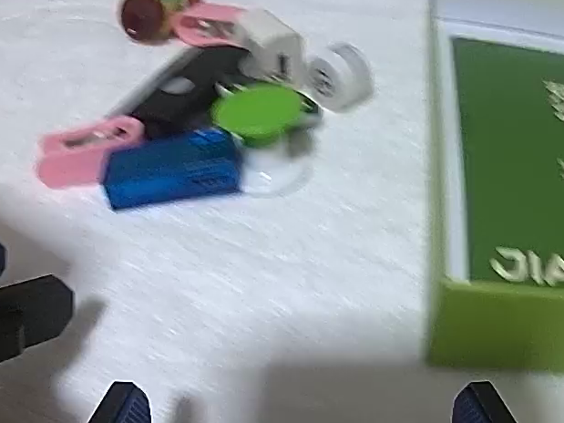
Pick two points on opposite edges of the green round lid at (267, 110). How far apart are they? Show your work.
Real span ~ 3.3 cm
Edge pixels: (222, 128), (303, 97)
Span in the image = sqrt((303 - 222)**2 + (128 - 97)**2) = 87 px
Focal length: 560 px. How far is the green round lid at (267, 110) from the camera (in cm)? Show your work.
Depth = focal length * real span / span in the image = 560 * 3.3 / 87 = 21.2 cm
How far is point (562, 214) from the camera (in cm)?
19.0
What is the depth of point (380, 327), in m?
0.164
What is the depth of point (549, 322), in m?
0.131
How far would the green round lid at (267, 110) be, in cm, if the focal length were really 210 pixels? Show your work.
Depth = focal length * real span / span in the image = 210 * 3.3 / 87 = 8.0 cm
